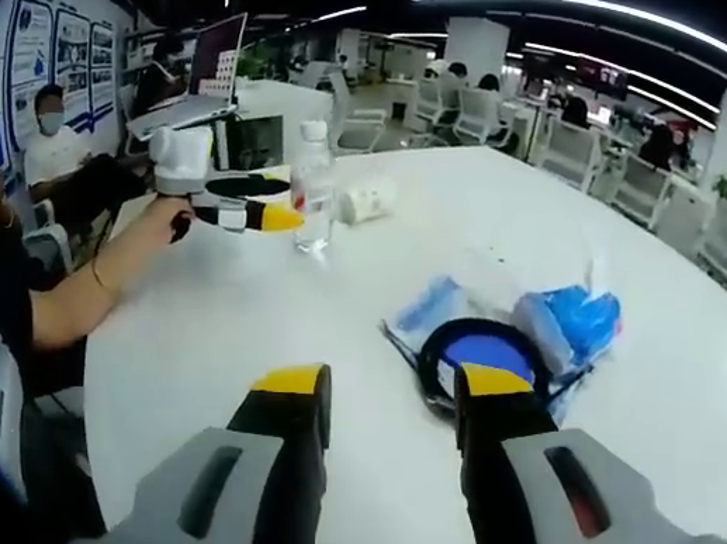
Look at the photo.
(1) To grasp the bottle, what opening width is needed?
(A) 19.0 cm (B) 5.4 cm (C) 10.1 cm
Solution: B
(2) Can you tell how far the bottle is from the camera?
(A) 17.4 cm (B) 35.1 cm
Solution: B
